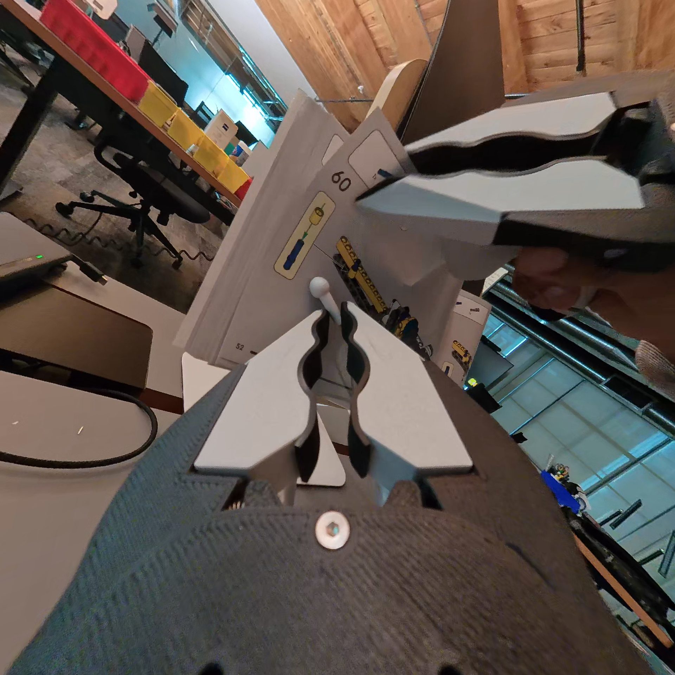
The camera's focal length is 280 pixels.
[INFO] the office chair at (146,204) / the white stand at (197,372) distance: 200 centimeters
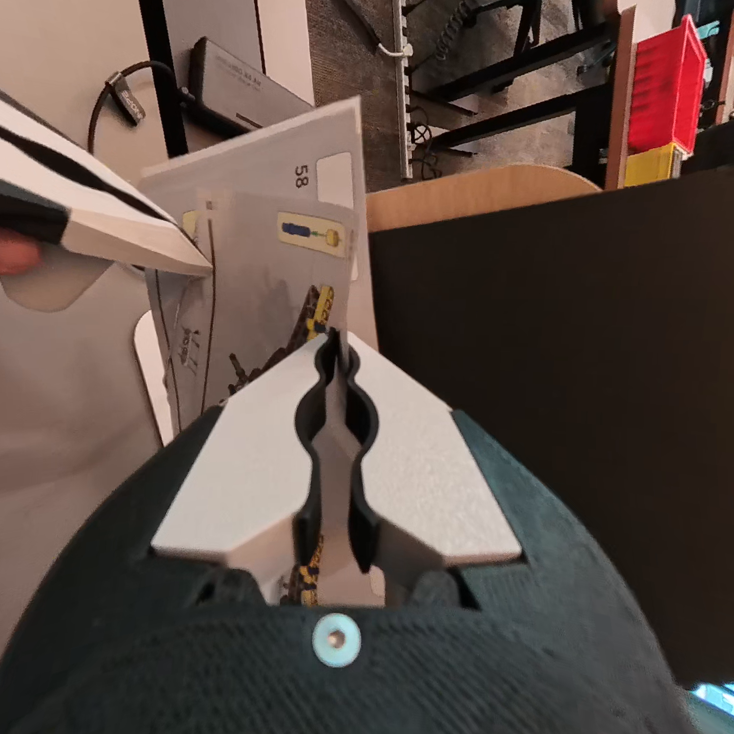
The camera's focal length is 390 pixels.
[INFO] the spot at (200,484) / the loose page at (275,285) distance: 11 centimeters
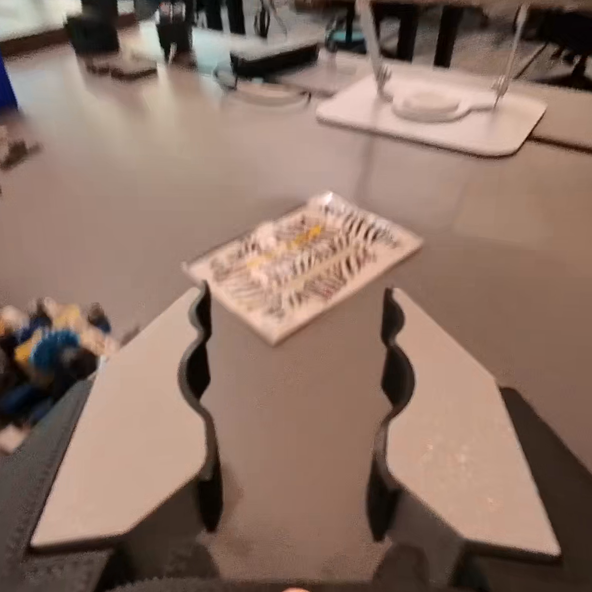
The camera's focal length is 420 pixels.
[INFO] the white stand at (428,114) / the model at (40,355) distance: 45 centimeters
